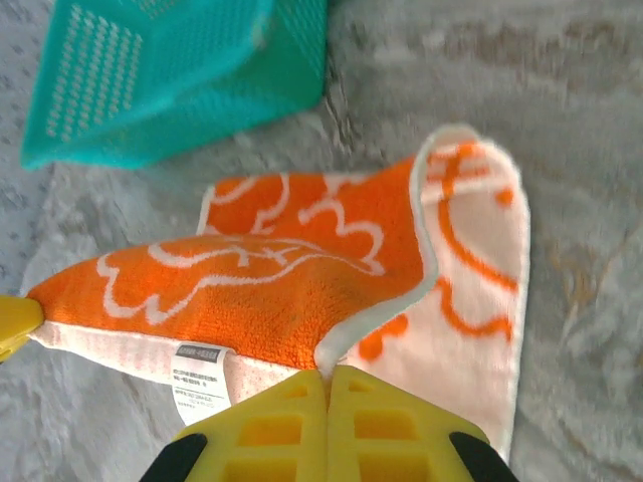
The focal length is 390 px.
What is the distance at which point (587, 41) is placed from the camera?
0.215 m

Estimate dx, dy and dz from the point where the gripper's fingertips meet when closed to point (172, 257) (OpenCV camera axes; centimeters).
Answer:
(-7.4, -2.8, 9.7)

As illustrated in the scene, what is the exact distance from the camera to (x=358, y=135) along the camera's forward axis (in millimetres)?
292

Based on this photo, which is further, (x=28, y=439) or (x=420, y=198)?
(x=28, y=439)

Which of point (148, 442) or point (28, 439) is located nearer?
point (148, 442)

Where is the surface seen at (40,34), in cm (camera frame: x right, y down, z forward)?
(-46.5, -34.1, 64.1)

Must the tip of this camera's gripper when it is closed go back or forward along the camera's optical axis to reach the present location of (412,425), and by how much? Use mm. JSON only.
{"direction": "back", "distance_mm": 25}

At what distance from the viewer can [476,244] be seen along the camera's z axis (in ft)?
0.739

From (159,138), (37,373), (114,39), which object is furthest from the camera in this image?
(37,373)

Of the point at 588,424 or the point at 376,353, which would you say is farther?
the point at 376,353

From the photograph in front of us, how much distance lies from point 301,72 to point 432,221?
0.467 ft

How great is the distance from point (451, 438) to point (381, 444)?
0.011 m

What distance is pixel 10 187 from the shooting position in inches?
24.53

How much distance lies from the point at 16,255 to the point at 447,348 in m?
0.707

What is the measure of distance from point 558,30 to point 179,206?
347 millimetres

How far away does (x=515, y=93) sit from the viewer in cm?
23.2

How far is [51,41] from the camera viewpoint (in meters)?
0.434

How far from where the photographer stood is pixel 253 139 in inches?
14.14

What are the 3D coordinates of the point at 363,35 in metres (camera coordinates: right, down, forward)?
(0.032, -0.164, 0.311)

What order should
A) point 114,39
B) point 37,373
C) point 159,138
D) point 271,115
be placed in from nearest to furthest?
point 271,115 → point 159,138 → point 114,39 → point 37,373

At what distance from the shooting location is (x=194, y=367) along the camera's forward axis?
0.410ft

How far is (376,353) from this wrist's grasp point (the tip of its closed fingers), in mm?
158

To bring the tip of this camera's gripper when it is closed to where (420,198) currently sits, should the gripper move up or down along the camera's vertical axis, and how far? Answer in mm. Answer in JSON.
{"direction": "up", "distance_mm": 61}

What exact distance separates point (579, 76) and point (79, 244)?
1.840 ft

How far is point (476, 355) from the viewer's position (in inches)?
8.43

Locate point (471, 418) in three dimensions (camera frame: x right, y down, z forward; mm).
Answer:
(80, 95, 208)

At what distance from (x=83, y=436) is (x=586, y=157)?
514mm
